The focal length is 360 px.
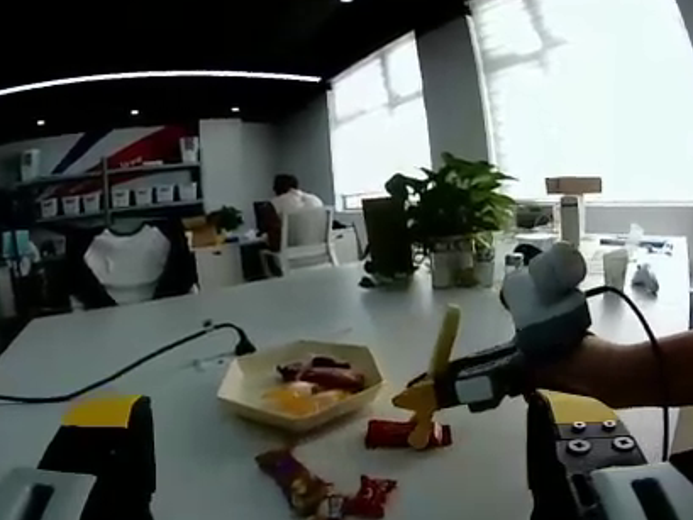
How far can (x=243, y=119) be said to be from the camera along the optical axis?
199.96 inches

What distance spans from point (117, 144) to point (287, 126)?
102.44 inches

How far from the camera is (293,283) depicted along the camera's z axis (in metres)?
1.120

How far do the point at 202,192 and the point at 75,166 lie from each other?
2053 millimetres

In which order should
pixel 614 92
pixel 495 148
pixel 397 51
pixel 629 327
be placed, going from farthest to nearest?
pixel 397 51 > pixel 495 148 > pixel 614 92 > pixel 629 327

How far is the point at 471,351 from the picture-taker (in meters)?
0.509

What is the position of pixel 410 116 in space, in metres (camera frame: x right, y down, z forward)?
(0.613, -1.355, 3.137)

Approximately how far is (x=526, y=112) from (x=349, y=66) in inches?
88.45

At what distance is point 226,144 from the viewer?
4.844m

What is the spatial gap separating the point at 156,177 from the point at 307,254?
305.7 cm

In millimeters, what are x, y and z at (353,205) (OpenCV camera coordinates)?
(79, -627, 4094)

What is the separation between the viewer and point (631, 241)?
1098 mm

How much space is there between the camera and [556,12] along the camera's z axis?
167.6 cm

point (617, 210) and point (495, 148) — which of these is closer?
point (617, 210)

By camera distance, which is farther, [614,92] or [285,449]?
[614,92]

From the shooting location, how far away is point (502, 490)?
227 mm

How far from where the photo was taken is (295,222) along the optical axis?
8.853 feet

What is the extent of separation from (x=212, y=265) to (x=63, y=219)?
2.884 m

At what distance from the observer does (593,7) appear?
1435mm

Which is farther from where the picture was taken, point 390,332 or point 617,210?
point 617,210

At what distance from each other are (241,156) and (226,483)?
5.221 meters

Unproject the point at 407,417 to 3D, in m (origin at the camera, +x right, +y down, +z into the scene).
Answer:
(0.067, 0.174, 0.361)

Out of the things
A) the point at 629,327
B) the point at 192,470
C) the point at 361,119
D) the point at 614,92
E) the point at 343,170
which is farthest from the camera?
the point at 343,170
